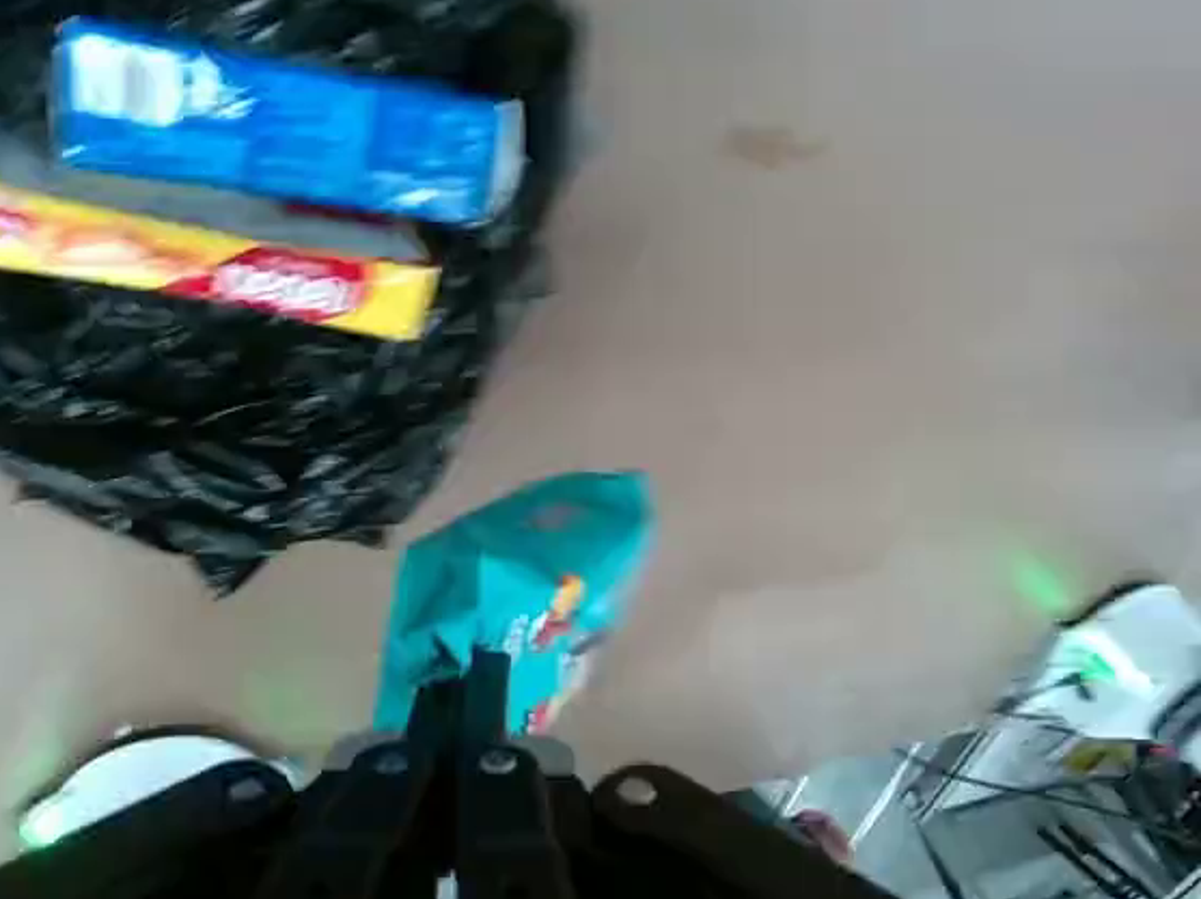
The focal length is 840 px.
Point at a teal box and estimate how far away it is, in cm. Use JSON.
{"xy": [525, 587], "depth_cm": 15.6}
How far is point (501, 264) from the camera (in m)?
0.422
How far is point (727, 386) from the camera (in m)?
0.574
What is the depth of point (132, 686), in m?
0.590
